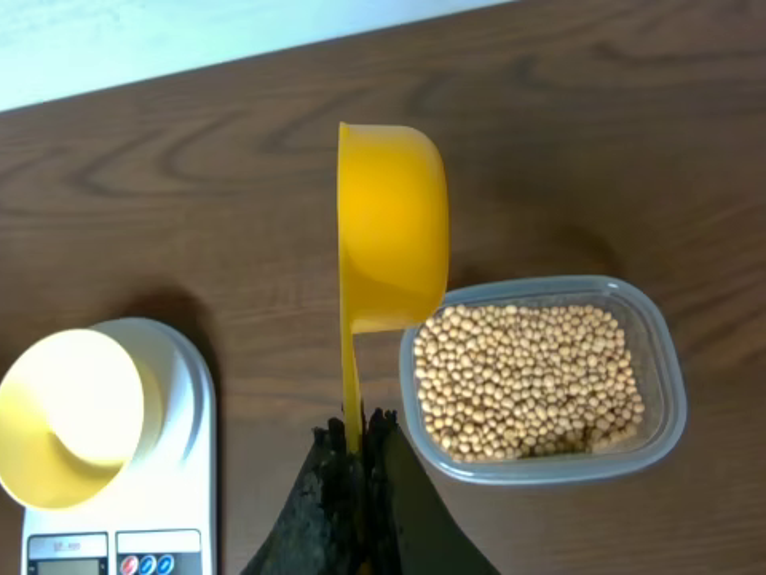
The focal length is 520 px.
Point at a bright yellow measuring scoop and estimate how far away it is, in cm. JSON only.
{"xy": [393, 202], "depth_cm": 10.7}
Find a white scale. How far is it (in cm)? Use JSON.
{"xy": [138, 532], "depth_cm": 37.7}
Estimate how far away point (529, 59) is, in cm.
45.9
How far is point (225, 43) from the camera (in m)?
0.499
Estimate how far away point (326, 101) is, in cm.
48.3
